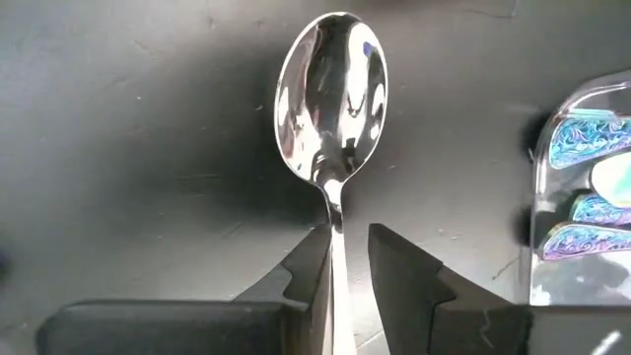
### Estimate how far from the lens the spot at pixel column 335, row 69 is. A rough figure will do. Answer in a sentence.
The distance from the camera to the spot at pixel column 335, row 69 is 94 millimetres.

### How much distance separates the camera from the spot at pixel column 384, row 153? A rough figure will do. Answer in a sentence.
Seen from the camera, the spot at pixel column 384, row 153 lies at a depth of 116 millimetres.

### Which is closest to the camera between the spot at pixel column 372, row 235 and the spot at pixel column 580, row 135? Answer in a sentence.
Depth-wise, of the spot at pixel column 372, row 235 and the spot at pixel column 580, row 135, the nearer is the spot at pixel column 372, row 235.

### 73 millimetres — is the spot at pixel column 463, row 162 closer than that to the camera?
no

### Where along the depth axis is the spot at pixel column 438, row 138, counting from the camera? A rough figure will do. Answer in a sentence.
From the viewpoint of this photo, the spot at pixel column 438, row 138 is 119 millimetres away.

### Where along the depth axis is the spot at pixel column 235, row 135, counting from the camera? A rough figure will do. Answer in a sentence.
The distance between the lens and the spot at pixel column 235, row 135 is 101 millimetres.

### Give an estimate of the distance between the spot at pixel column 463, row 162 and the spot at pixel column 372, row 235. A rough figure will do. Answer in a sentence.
distance from the spot at pixel column 463, row 162 to the spot at pixel column 372, row 235 is roughly 53 millimetres

